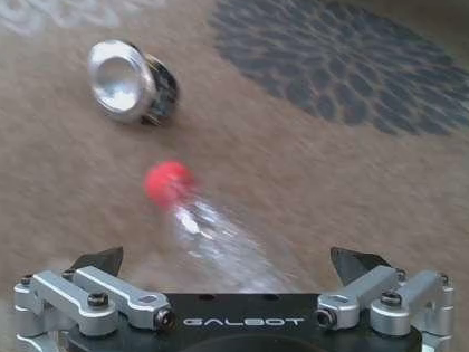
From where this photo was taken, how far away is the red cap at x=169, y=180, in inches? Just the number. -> 11.2
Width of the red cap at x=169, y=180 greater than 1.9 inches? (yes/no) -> No
